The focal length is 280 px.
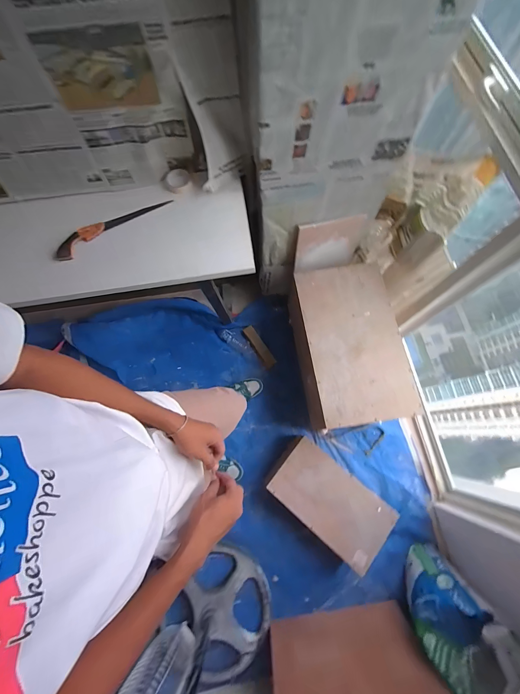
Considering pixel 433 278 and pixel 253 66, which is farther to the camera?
pixel 433 278

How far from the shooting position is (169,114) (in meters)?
0.754

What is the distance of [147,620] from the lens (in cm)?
36.7

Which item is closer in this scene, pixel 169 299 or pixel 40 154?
pixel 40 154

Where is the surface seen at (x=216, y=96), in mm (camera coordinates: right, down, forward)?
(-115, -666, 740)

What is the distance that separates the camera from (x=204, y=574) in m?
1.217

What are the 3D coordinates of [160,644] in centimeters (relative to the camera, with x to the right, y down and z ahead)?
(-23.2, 68.9, 64.5)

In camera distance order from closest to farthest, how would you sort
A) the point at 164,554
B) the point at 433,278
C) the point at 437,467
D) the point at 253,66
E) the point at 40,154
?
the point at 164,554
the point at 253,66
the point at 40,154
the point at 433,278
the point at 437,467

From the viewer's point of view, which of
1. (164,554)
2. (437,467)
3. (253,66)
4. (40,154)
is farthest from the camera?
(437,467)

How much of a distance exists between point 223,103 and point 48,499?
0.953 m

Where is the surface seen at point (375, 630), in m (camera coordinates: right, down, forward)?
(0.452, 1.103, 1.084)

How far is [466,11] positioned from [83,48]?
83.5cm

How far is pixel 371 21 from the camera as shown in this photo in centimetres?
57.2

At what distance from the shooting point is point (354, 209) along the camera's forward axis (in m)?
1.057

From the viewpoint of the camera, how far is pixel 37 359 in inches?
15.86

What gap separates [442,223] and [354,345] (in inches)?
22.21

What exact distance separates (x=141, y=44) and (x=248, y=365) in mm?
1222

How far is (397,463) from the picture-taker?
53.35 inches

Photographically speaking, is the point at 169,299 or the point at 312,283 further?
the point at 169,299

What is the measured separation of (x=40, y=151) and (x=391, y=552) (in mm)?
1935

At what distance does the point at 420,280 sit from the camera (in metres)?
1.206

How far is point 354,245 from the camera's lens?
49.59 inches

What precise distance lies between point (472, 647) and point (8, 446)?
1.391 m
